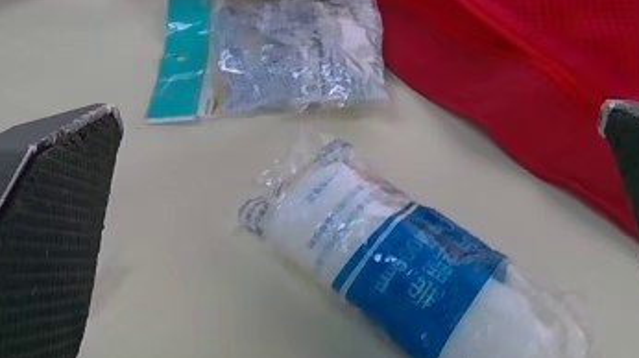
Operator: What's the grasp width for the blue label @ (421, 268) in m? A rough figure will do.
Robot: 0.03
